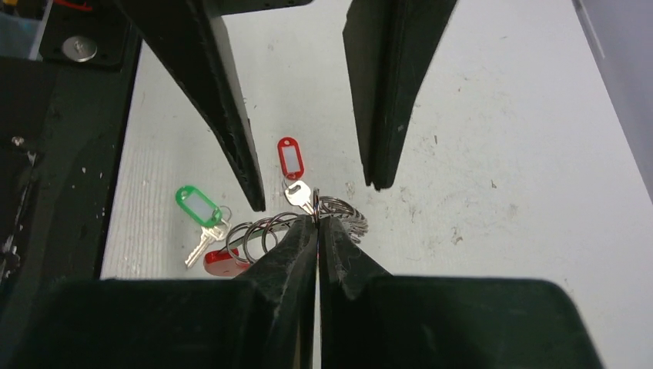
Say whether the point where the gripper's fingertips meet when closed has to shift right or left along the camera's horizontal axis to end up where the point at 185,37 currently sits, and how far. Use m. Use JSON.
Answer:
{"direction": "left", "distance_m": 0.030}

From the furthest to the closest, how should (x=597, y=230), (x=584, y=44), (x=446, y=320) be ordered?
(x=584, y=44) > (x=597, y=230) > (x=446, y=320)

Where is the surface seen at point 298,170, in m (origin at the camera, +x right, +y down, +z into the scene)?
(-0.027, -0.014, 0.352)

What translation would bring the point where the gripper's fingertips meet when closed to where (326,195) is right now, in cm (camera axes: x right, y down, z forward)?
(0.6, -0.6, 20.4)

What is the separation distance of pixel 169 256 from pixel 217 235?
4.4 cm

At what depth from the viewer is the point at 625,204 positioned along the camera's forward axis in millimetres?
470

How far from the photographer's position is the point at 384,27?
0.299ft

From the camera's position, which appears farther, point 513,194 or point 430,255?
point 513,194

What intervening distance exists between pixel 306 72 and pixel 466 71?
0.786 ft

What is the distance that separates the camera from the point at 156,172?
12.42 inches

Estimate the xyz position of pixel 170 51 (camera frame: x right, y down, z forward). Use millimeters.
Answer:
(-38, -32, 81)

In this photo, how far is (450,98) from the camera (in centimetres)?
45.2

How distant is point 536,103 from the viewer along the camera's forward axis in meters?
0.496

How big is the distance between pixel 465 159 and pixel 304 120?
0.686 feet

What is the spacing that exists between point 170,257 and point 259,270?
243 mm

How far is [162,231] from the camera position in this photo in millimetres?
299

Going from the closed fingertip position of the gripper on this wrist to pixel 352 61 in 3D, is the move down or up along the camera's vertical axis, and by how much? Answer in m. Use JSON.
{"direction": "up", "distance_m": 0.066}

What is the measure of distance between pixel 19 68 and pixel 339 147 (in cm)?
32.1

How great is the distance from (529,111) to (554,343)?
54.8cm

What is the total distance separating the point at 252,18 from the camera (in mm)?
410

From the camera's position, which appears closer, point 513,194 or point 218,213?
point 218,213

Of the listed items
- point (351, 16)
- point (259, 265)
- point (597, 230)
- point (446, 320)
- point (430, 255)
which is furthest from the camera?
point (597, 230)

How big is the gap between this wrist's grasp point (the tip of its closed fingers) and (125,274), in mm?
218

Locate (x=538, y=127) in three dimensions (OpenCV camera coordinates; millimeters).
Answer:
(310, -82, 479)

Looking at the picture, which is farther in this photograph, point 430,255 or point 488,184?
point 488,184

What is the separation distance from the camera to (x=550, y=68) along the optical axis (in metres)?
0.536

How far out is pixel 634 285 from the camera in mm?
422
